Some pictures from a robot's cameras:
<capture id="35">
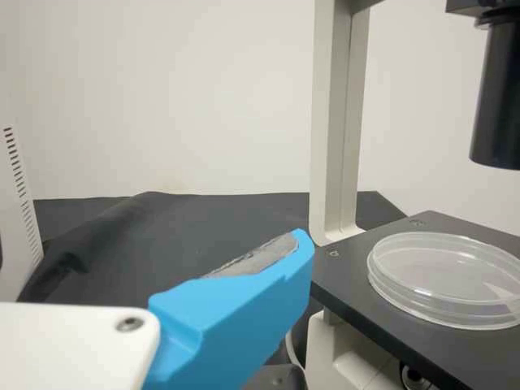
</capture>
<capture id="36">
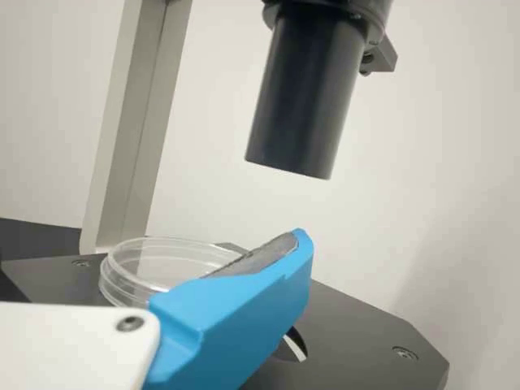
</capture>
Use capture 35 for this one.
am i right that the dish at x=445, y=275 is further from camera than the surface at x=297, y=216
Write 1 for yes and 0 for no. 0
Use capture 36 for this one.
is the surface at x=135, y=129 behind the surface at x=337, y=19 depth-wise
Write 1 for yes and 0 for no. 1
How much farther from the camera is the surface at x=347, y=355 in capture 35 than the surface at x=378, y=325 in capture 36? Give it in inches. 3.9in
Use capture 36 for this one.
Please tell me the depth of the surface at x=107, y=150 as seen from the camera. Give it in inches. around 7.7in
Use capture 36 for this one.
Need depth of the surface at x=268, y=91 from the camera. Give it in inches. around 5.2in
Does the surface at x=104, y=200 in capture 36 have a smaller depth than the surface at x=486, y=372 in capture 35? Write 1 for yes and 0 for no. 0
